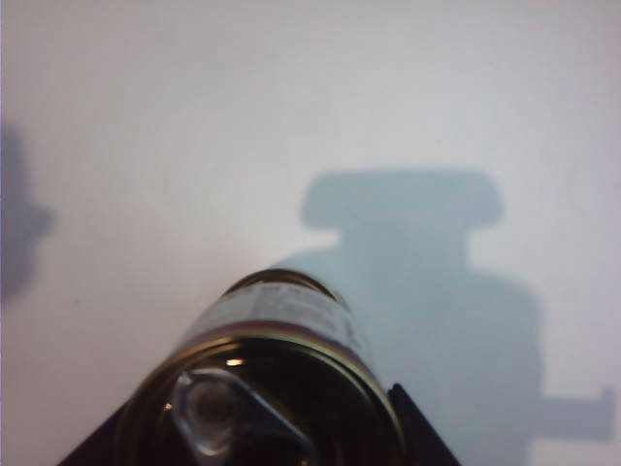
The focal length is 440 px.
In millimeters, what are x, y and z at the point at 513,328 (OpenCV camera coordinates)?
(82, 40, 183)

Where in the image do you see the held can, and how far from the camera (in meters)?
[277, 360], 0.073 meters

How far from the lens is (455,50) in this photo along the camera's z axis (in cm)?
20.5

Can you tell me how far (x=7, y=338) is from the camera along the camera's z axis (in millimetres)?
215

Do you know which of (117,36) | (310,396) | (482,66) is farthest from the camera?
(117,36)

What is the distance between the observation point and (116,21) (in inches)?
9.17

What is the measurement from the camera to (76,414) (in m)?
0.205

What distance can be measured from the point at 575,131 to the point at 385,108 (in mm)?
82

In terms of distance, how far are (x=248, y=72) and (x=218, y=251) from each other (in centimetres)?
8.9

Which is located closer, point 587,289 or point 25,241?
point 587,289

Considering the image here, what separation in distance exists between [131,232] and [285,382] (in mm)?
166

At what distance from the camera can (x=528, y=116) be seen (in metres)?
0.195

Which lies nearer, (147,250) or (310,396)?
(310,396)

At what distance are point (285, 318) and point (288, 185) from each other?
0.425ft

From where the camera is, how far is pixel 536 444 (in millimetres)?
176

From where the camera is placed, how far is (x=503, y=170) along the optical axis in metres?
0.194

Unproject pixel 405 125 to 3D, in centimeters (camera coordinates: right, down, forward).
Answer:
(4.1, -4.9, 20.3)

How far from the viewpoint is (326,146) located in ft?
0.677
